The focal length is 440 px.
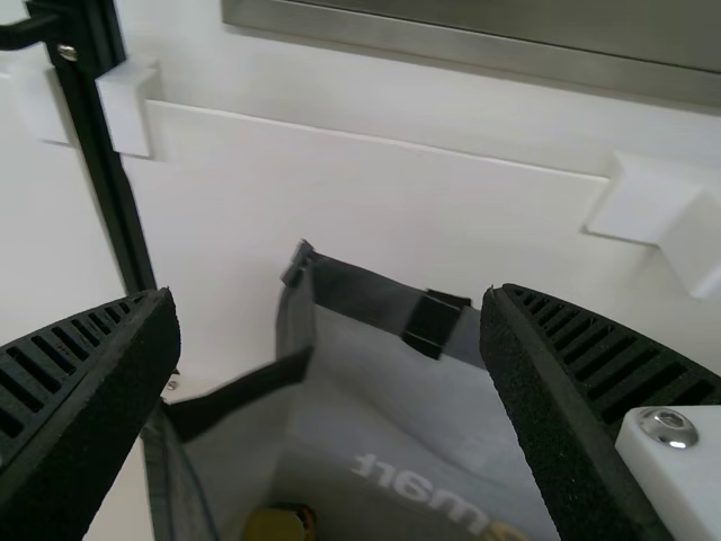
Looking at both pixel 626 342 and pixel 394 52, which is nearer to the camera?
pixel 626 342

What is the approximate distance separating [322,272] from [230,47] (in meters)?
0.342

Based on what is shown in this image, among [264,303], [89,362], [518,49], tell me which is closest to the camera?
[89,362]

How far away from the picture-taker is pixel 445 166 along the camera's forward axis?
36.4 cm

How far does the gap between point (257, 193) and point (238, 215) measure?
0.036m

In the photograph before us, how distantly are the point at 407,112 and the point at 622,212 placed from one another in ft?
0.821

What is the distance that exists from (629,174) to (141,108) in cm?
38.7

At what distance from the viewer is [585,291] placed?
443 mm

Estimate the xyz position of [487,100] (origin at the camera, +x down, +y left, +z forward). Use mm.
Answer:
(-184, -138, 481)

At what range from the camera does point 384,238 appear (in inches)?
16.64

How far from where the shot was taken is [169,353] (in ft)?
0.353

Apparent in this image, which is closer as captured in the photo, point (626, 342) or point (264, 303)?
point (626, 342)

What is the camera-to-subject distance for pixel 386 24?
435 mm

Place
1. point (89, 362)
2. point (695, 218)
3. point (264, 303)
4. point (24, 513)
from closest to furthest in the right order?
point (24, 513) → point (89, 362) → point (695, 218) → point (264, 303)

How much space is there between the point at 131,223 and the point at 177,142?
119mm

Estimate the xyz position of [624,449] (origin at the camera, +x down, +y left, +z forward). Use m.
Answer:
(0.025, -0.037, 0.061)

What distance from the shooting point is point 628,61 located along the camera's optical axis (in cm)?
43.1

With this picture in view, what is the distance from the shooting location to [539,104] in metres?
0.478

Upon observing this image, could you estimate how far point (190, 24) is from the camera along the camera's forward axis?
46.1 cm

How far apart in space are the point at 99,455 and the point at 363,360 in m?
0.209

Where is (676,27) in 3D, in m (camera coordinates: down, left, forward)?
(-0.225, -0.292, 0.406)

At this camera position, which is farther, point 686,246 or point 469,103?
point 469,103

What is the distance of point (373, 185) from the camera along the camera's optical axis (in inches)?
15.15
